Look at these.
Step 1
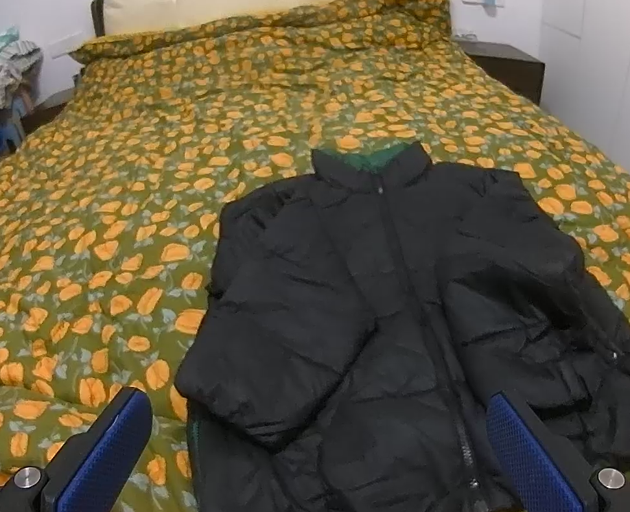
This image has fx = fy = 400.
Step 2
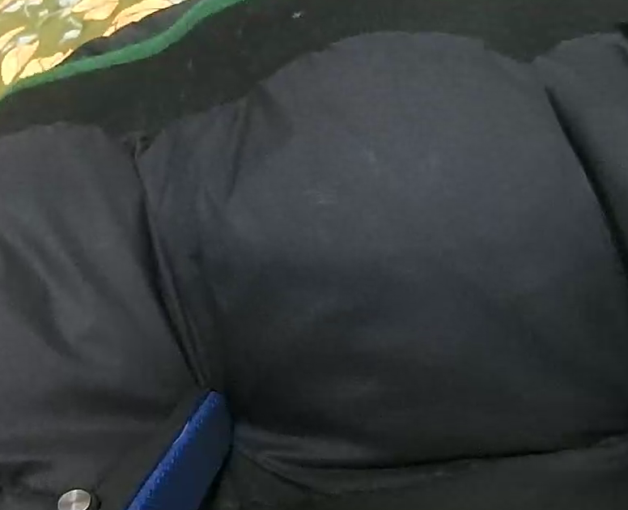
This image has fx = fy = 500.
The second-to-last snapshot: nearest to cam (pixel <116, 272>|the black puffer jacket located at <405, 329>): the black puffer jacket located at <405, 329>
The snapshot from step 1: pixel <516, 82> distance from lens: 63.6 inches
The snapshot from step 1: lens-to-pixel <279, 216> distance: 19.5 inches
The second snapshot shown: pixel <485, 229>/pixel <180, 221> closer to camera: pixel <485, 229>
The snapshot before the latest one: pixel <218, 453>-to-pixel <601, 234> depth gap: 9.2 inches
